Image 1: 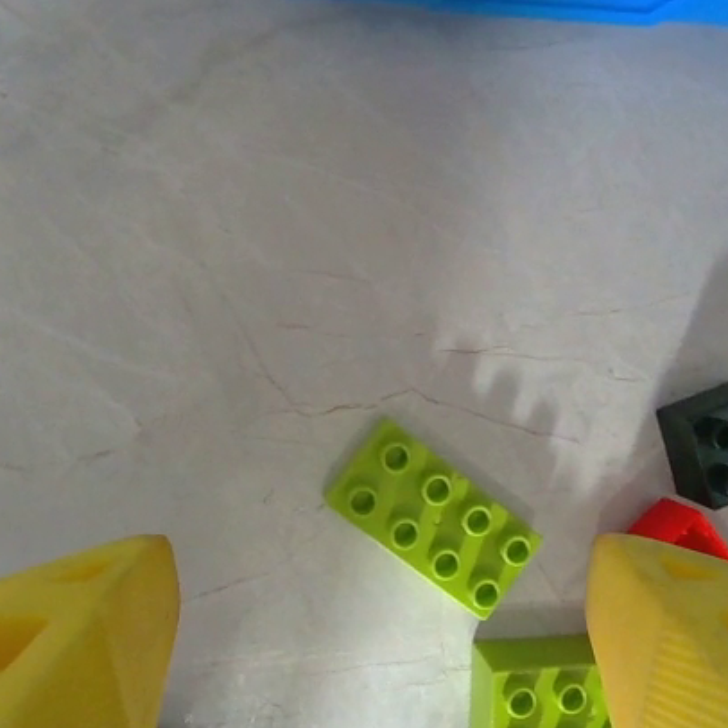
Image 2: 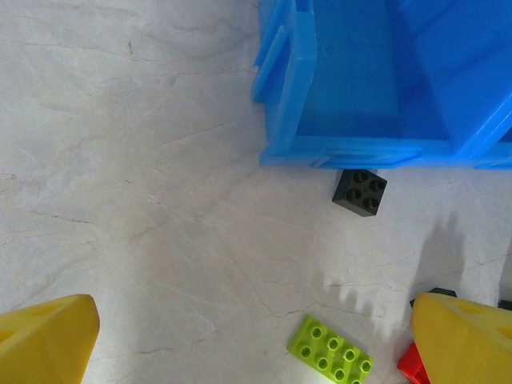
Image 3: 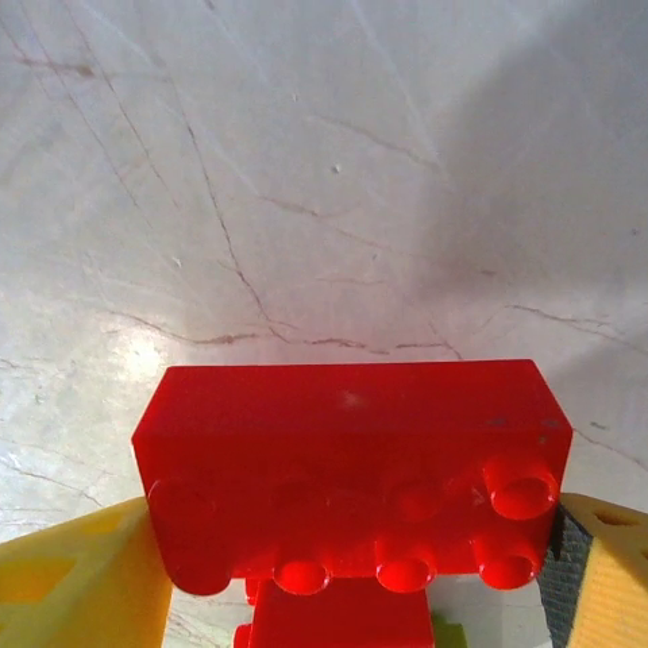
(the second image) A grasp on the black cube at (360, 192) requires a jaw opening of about 1.4 inches.
